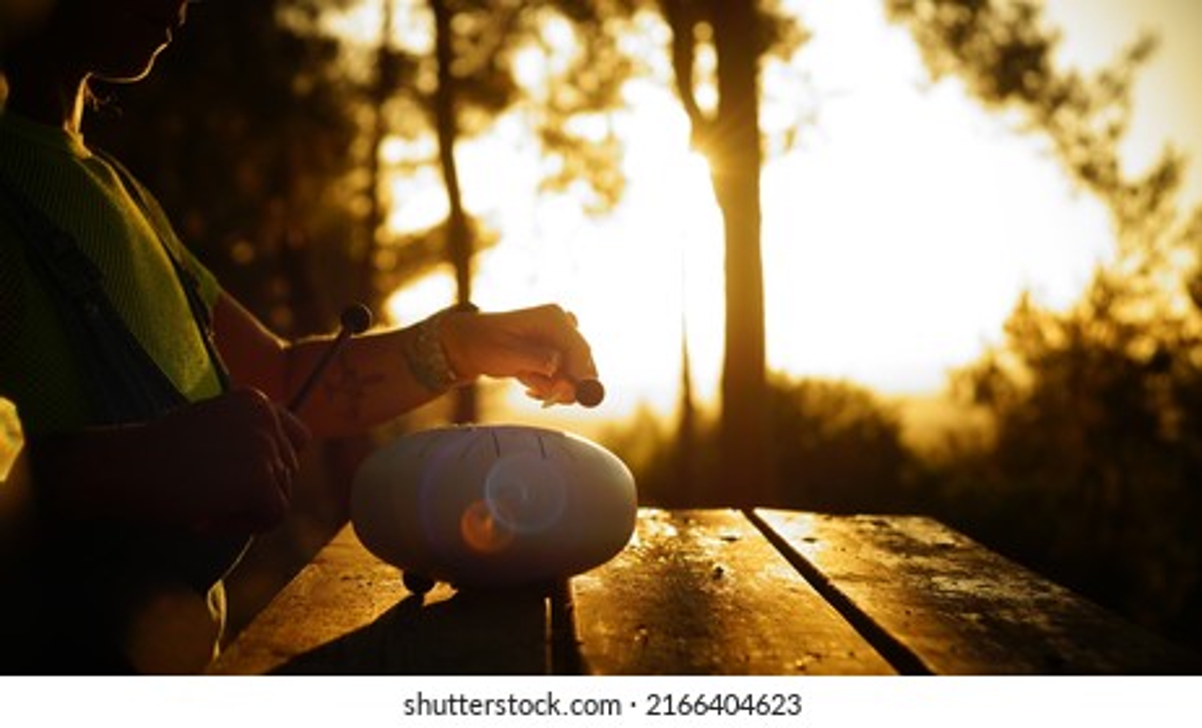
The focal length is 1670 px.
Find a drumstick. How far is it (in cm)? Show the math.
Position in the image: (344, 334)
Edges: (290, 409), (362, 305)
Apparent span = √((362 − 290)² + (409 − 305)²) = 126 px
True span ≈ 10.4 cm
Distance from the camera = focal length × true span ÷ apparent span = 1670 × 10.4 ÷ 126 = 137.8 cm
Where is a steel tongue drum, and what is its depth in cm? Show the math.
Position in the image: (493, 505)
Edges: (352, 505), (636, 505)
Apparent span = 636 − 352 = 284 px
True span ≈ 21.3 cm
Distance from the camera = focal length × true span ÷ apparent span = 1670 × 21.3 ÷ 284 = 125.2 cm
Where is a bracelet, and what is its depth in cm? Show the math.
Position in the image: (433, 354)
Edges: (430, 391), (440, 310)
Apparent span = √((440 − 430)² + (391 − 310)²) = 82 px
True span ≈ 7.7 cm
Distance from the camera = focal length × true span ÷ apparent span = 1670 × 7.7 ÷ 82 = 156.8 cm
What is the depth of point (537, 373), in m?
1.51
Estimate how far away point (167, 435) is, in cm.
114.7
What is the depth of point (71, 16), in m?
1.31
